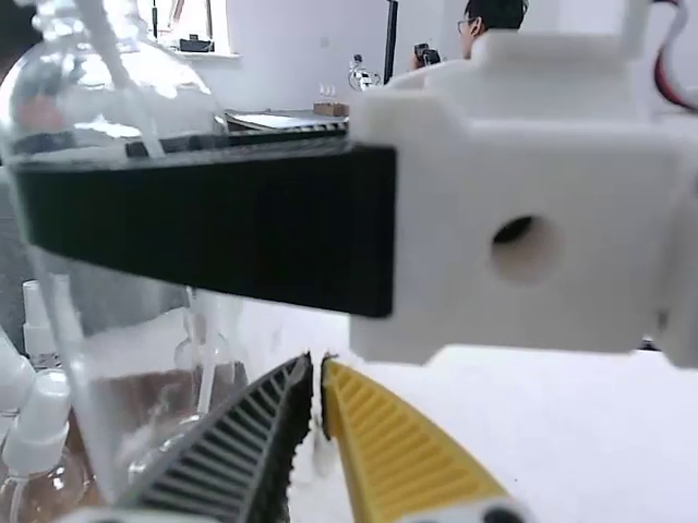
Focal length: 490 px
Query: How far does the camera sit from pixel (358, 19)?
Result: That's 110.8 in.
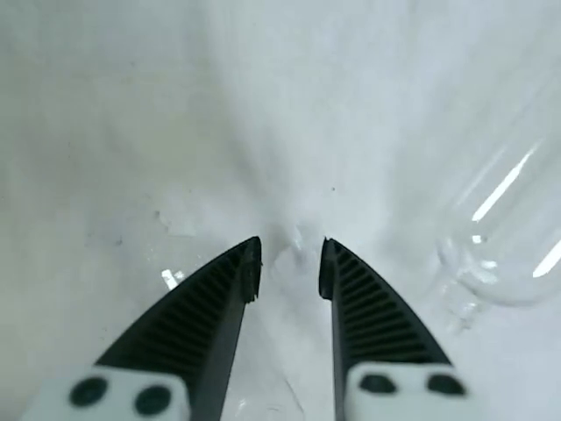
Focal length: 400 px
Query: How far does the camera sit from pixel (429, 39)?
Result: That's 5.0 in.
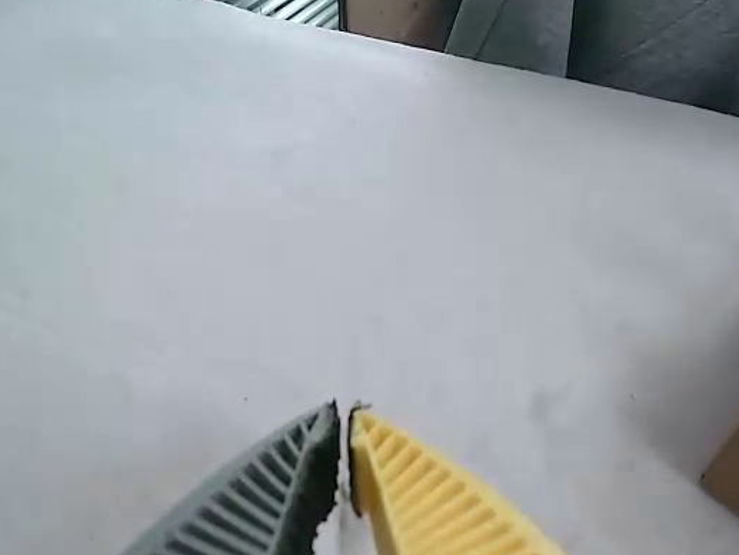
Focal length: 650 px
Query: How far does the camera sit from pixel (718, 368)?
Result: That's 9.4 in.
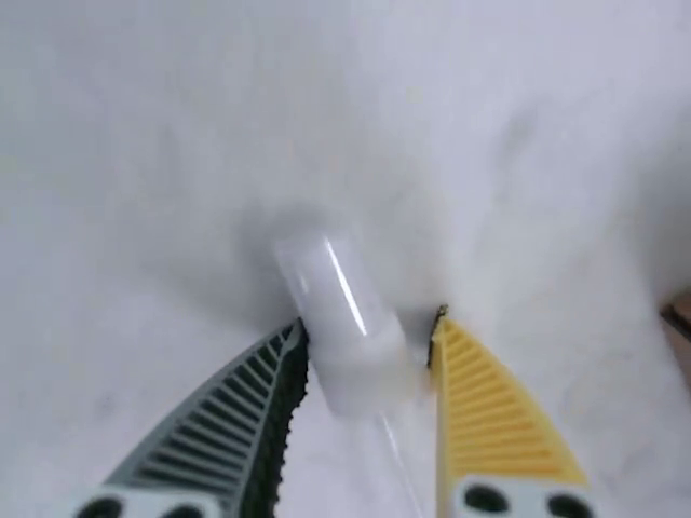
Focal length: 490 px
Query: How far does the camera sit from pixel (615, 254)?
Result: That's 5.1 in.
